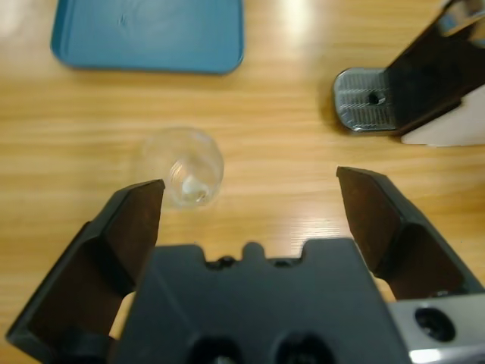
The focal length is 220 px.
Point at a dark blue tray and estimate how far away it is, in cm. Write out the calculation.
Location: (177, 36)
Opposite edges: (52, 36), (243, 36)
Size in pixels = 243 − 52 = 191 px
True size ≈ 24.1 cm
Depth = focal length × true size / size in pixels = 220 × 24.1 / 191 = 27.8 cm
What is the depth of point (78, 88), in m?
0.27
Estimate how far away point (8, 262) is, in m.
0.25
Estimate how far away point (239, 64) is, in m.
0.29
